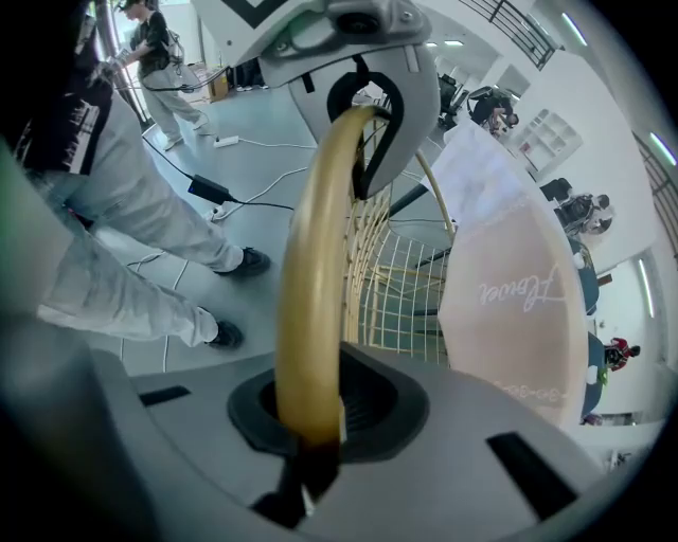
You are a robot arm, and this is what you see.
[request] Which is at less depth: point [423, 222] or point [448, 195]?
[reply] Point [448, 195].
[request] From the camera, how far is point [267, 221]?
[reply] The depth is 885 millimeters.
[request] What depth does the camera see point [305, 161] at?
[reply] Maybe 1160 millimeters.
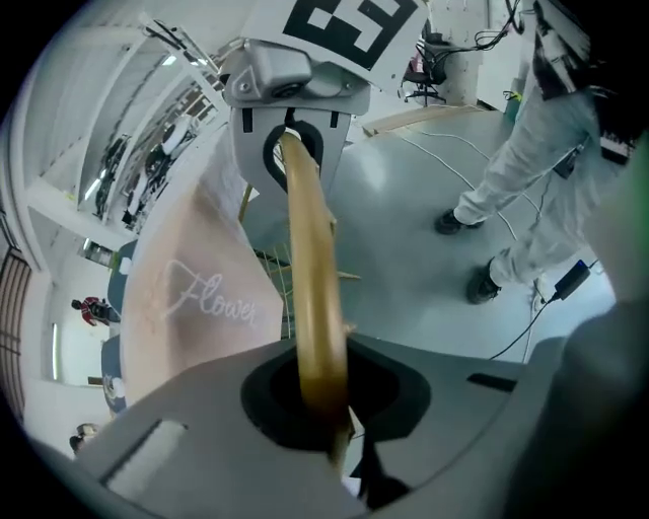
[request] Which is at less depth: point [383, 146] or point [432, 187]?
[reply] Point [432, 187].
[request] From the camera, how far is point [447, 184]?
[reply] The depth is 775 millimeters.
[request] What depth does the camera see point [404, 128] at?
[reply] Maybe 1055 millimeters.
